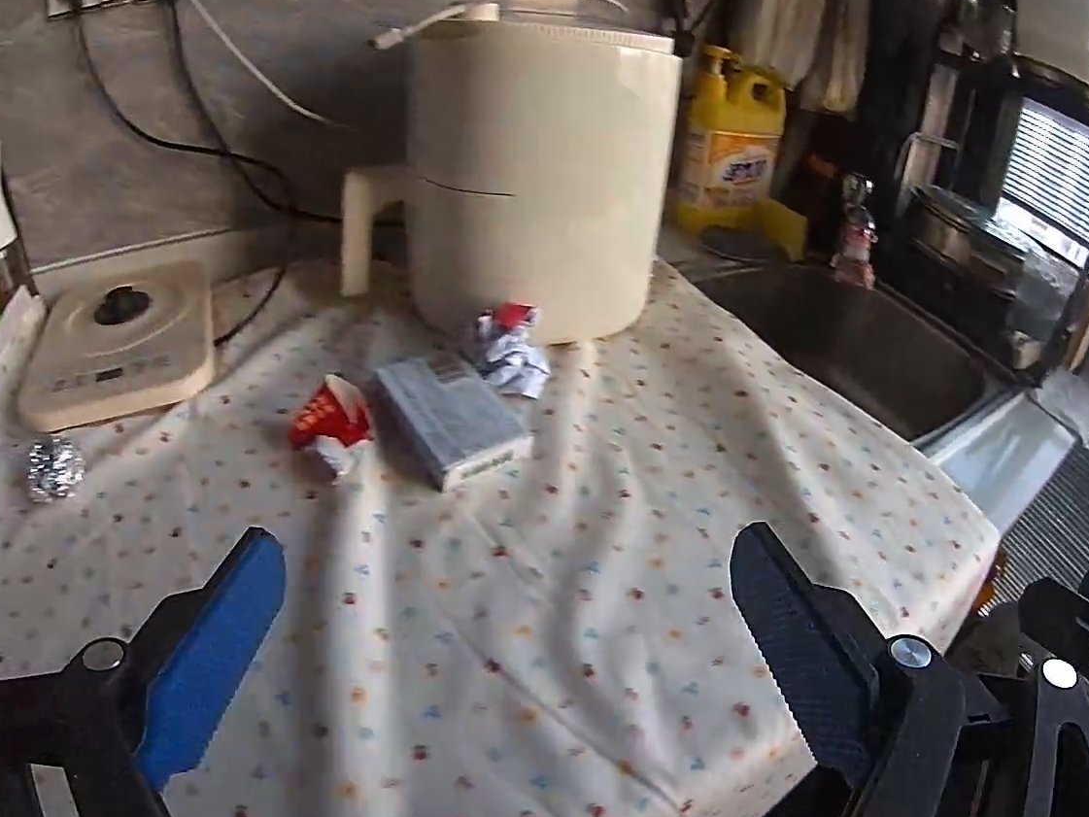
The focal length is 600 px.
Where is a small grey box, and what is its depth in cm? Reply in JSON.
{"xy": [452, 422], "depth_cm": 37.4}
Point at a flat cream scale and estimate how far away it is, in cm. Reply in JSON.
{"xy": [117, 348], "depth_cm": 41.5}
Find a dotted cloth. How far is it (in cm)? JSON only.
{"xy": [505, 620], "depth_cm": 28.4}
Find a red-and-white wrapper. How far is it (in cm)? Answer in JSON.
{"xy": [330, 422], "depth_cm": 37.2}
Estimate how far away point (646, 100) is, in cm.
39.4
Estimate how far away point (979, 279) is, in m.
0.549
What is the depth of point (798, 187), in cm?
78.0
